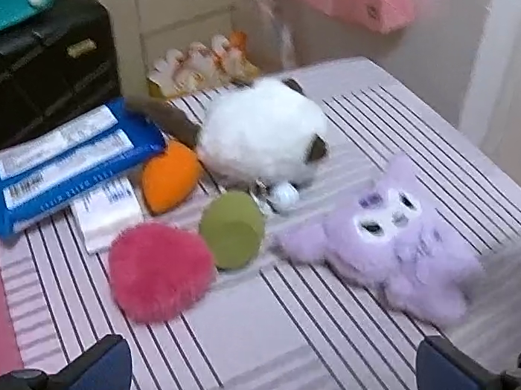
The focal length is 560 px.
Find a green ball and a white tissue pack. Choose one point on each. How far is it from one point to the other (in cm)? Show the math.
Green ball: pixel (233, 229), depth ≈ 31.5 cm
White tissue pack: pixel (110, 214), depth ≈ 33.1 cm
Offset across the image ≈ 7.7 cm
Depth offset = 33.1 − 31.5 = 1.6 cm
Straight-line distance = √(offset across the image² + depth offset²) = √(7.7² + 1.6²) = 7.9 cm
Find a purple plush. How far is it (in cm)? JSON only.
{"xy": [393, 240], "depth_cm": 30.8}
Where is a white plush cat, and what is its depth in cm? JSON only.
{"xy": [263, 132], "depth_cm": 33.3}
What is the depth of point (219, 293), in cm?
31.8
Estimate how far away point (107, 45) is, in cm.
90.2
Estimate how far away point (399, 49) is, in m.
0.99
